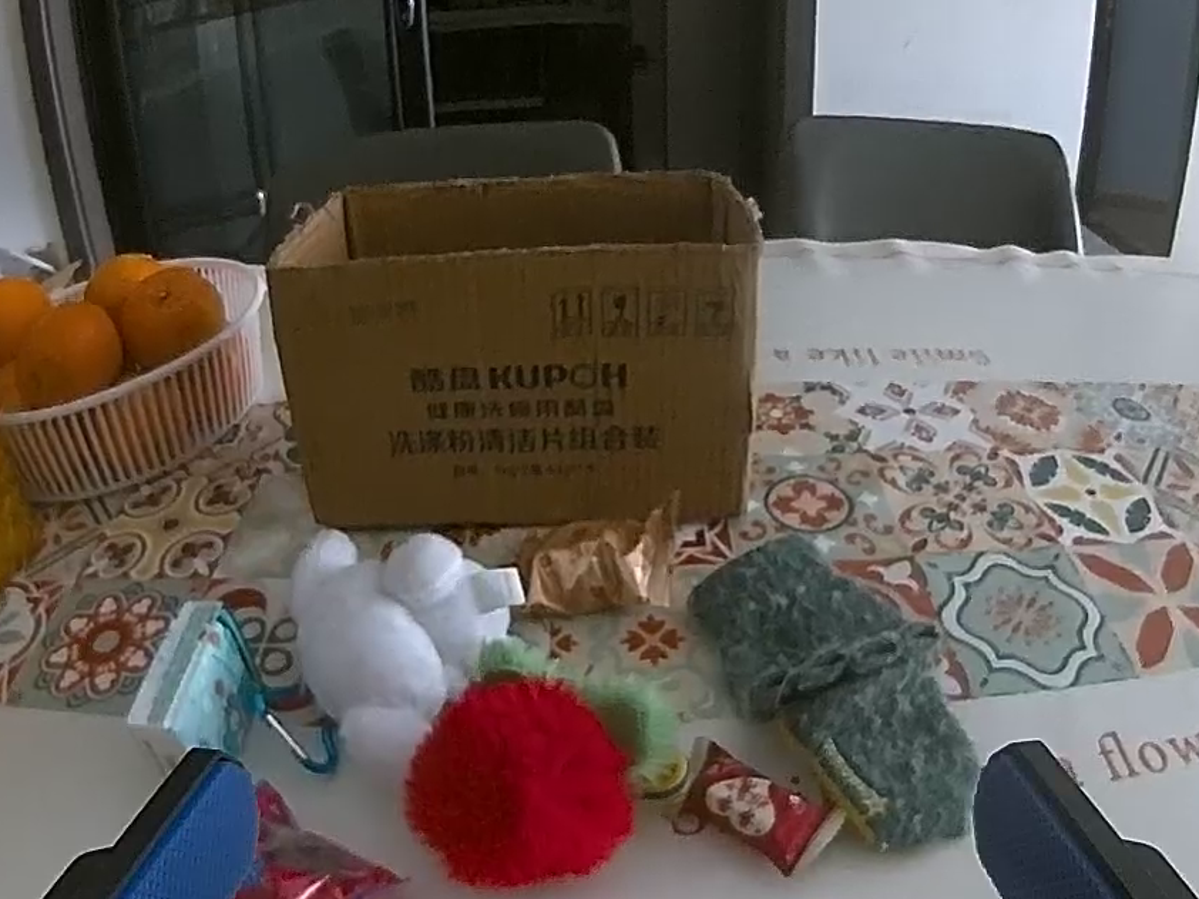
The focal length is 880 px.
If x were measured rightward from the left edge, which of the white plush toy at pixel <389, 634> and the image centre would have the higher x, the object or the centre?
the centre
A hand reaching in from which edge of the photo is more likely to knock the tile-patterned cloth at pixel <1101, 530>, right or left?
right
